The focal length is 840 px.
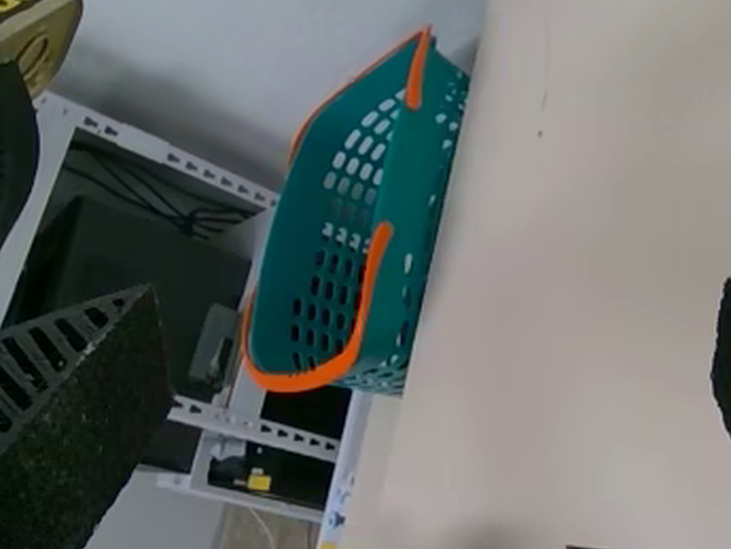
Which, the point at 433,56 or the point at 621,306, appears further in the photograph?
the point at 433,56

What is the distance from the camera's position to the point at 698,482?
1.472ft

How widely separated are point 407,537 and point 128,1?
869mm

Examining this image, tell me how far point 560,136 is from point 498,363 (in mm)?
197

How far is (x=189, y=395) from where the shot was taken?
1368mm

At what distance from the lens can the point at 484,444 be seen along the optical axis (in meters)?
0.634

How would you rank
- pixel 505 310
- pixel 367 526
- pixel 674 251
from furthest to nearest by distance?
pixel 367 526
pixel 505 310
pixel 674 251

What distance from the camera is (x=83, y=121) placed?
4.331 feet

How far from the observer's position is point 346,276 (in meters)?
1.026

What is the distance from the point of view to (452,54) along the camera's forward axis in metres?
1.118

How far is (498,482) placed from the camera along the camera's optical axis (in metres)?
0.600

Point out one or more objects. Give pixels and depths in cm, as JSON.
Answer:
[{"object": "basket", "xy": [416, 223], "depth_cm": 79.7}]

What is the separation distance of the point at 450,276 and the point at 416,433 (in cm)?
14.6

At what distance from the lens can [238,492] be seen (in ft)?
5.641

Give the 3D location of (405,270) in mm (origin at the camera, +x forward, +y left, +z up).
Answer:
(789, -40, 4)

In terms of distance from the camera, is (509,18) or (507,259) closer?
(507,259)

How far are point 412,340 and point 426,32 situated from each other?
1.073 ft

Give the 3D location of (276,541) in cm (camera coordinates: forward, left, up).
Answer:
(250.9, 26.0, -79.8)
